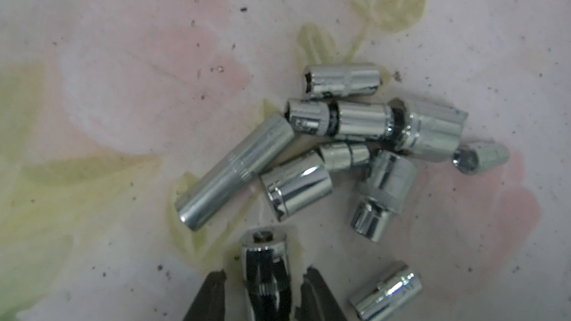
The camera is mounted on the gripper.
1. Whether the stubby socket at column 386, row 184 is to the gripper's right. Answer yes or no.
Yes
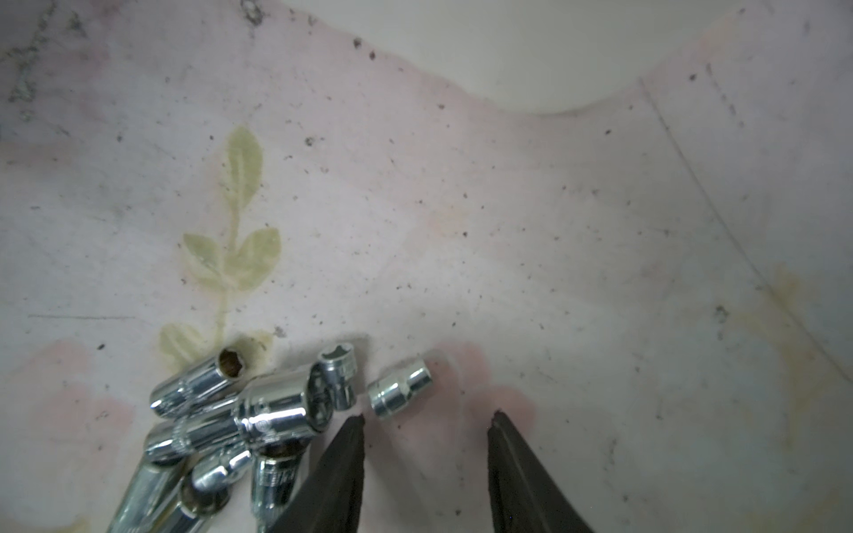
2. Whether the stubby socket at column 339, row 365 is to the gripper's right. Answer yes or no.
No
